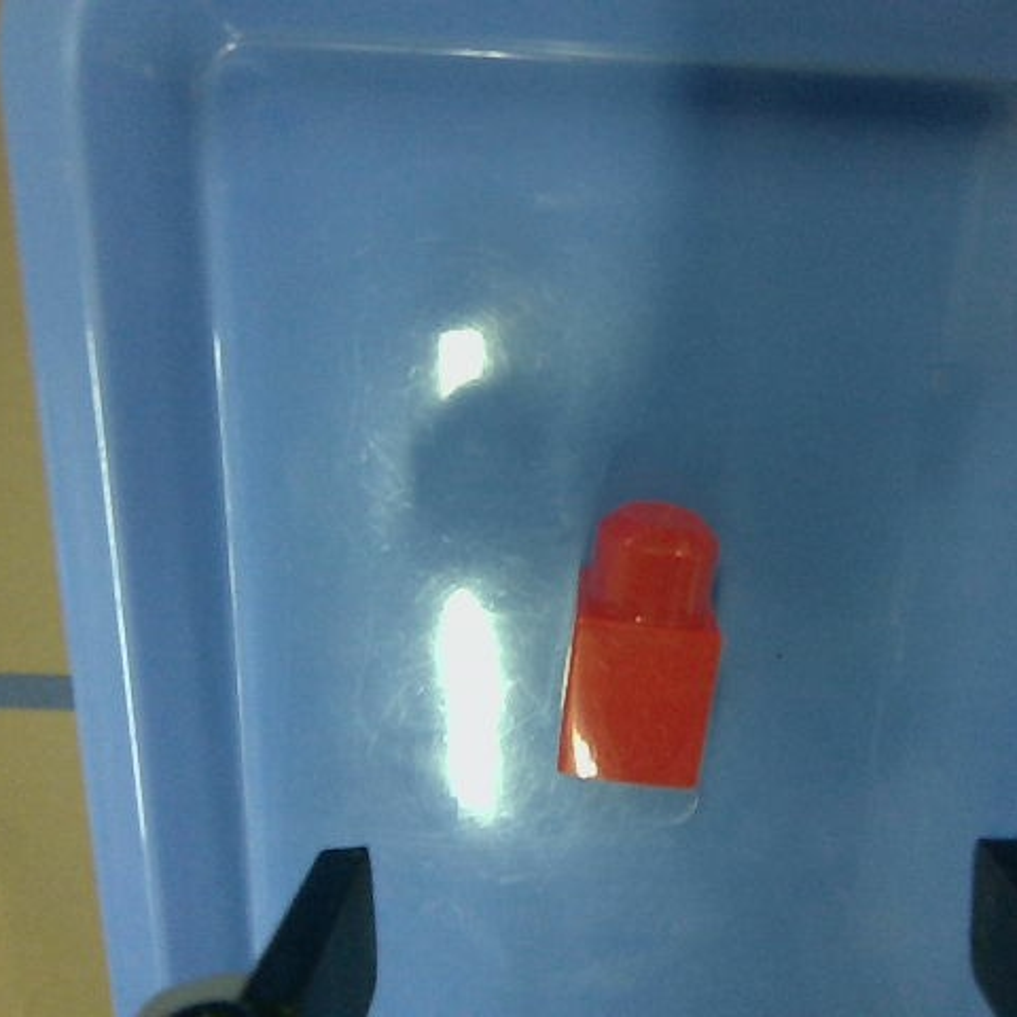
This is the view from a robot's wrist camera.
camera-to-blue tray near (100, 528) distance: 20cm
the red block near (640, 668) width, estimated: 3cm
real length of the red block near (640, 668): 6cm
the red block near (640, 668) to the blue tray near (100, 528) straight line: 11cm
